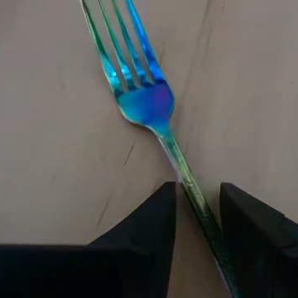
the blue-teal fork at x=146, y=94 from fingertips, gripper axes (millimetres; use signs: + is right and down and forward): [-23, -39, +22]
